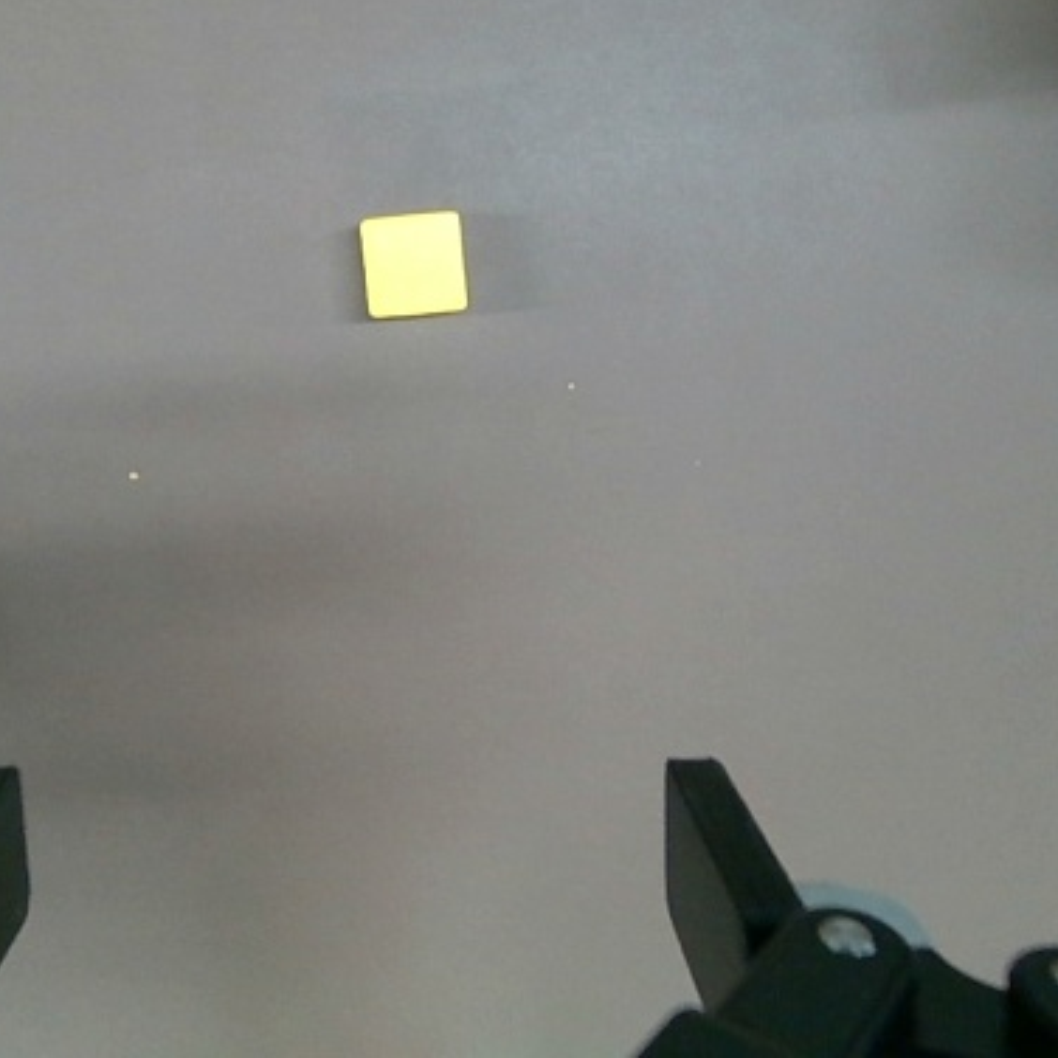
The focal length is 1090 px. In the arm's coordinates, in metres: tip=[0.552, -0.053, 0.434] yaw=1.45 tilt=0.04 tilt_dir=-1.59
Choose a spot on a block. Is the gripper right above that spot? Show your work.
Block: at (415, 265)
Going straight down, the gripper lands at: (425, 400)
Gap right in the picture ≈ -0.003 m
Gap up in the picture ≈ 0.074 m
Picture right, in the arm's axes = (cos(yaw), sin(yaw)) = (cos(1.45), sin(1.45)) = (0.121, 0.993)
Picture up, in the arm's axes = (-sin(yaw), cos(yaw)) = (-0.993, 0.121)
Move = gap right × picture right + gap up × picture up = -0.003 × (0.121, 0.993) + 0.074 × (-0.993, 0.121) = (-0.074, 0.006) m
New position = tip + move = (0.552, -0.053) + (-0.074, 0.006) = (0.478, -0.047) m
Distance to move = √((-0.074)² + 0.006²) = 0.074 m
Lined up (within 0.02 m)? 0.074 ≥ 0.02, so no
